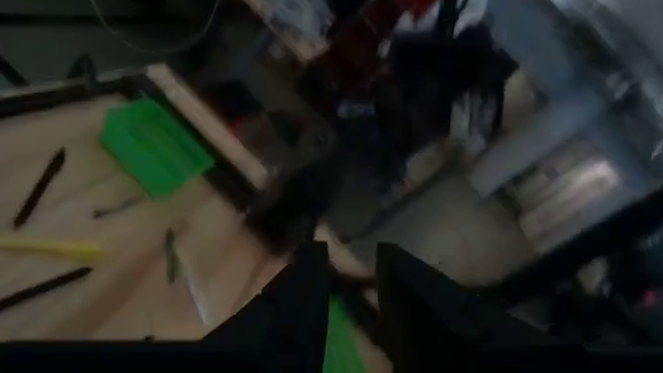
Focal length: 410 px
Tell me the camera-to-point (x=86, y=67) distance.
Close to 2.1 feet.
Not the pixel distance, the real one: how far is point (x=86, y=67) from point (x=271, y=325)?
It's about 2.4 feet.
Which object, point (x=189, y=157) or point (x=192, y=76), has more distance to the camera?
I think point (x=192, y=76).
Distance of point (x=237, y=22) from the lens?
Maybe 9.6 feet.
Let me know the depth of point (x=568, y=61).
About 11.7 feet.
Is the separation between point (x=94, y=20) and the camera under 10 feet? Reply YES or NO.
YES
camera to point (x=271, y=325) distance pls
0.2 feet, roughly.
